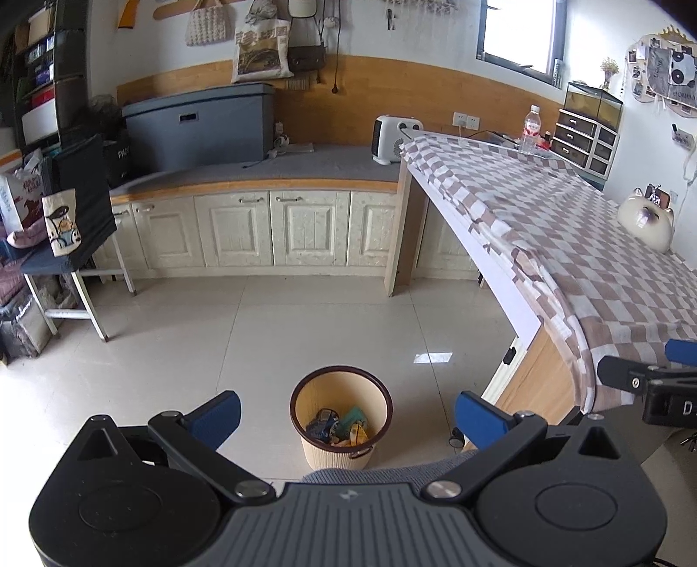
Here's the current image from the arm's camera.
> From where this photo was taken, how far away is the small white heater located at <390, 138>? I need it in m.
1.296 m
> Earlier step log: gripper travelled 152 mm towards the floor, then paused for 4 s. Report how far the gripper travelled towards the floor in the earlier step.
The gripper travelled 152 mm towards the floor.
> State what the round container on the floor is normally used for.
It is normally used to hold rubbish until it is thrown out.
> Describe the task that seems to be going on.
The gripper seems to be positioned over the bin, perhaps to put something in it or take something out.
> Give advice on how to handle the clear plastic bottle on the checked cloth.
Grip it gently around the middle and keep it upright so that it doesn't get crushed or tip over.
